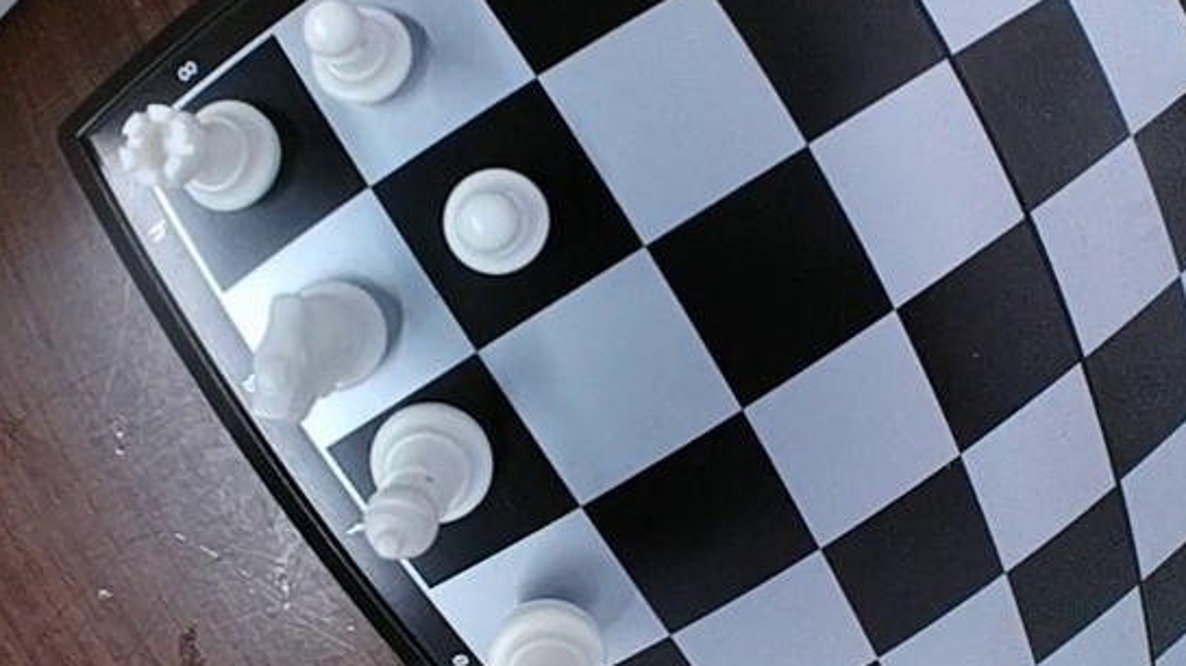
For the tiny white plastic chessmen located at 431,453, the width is 0.019 meters.
